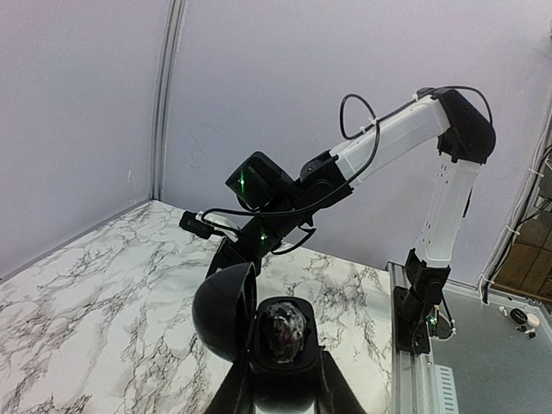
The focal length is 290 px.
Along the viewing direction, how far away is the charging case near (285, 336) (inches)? 2.8 inches.
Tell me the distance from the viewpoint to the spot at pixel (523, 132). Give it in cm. 52.0 centimetres.
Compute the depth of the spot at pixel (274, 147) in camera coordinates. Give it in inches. 28.8 inches.
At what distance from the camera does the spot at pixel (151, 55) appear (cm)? 66.0 centimetres.
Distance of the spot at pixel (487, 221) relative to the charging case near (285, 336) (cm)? 76.2 centimetres.
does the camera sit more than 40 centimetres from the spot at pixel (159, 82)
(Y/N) Y.
